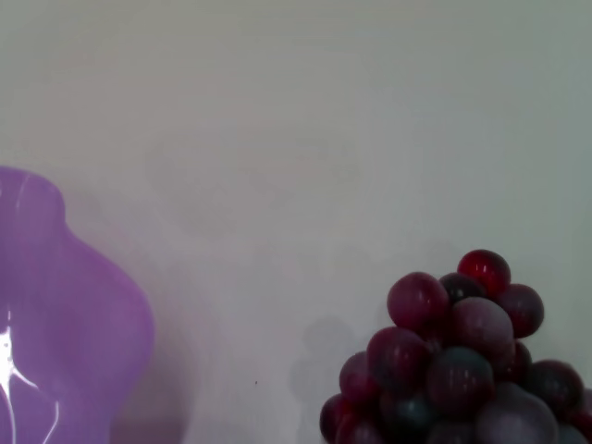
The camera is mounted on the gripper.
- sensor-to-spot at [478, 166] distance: 277 mm
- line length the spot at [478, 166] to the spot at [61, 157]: 214 mm
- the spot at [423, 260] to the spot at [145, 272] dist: 124 mm
